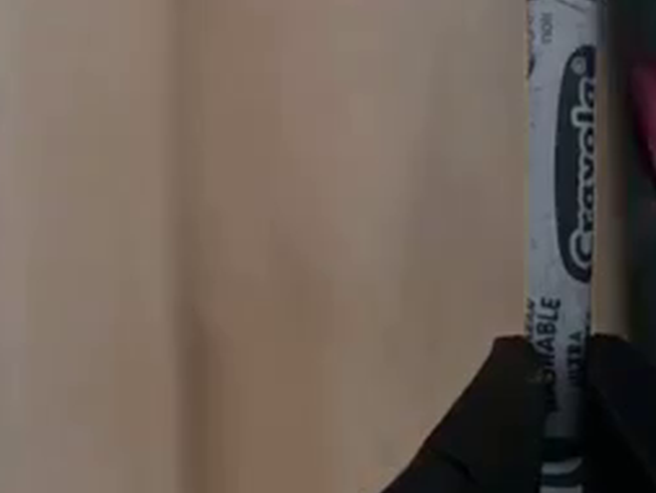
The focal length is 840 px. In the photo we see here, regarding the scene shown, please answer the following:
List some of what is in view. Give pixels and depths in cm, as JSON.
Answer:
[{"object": "grey crayon", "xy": [561, 151], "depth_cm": 9.4}]

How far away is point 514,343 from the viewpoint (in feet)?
0.33

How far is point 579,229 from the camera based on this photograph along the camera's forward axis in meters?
0.10

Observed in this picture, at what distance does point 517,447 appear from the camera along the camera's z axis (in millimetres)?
73

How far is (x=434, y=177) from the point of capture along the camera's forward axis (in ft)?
0.75

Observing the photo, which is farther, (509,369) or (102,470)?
(102,470)

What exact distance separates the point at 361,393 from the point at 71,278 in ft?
0.27

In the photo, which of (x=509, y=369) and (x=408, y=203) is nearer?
(x=509, y=369)

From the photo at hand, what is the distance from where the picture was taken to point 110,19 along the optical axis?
239 millimetres

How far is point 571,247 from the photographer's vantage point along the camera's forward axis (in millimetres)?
95

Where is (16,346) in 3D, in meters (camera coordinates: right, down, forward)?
(-0.081, 0.027, 0.244)

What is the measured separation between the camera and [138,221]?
0.785 feet

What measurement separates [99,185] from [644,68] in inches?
5.95

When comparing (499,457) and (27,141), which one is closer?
(499,457)

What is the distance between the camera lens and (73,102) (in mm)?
240

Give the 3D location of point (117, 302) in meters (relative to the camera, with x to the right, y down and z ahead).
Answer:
(-0.055, 0.015, 0.240)

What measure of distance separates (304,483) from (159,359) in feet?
0.17

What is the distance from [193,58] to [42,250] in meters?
0.07
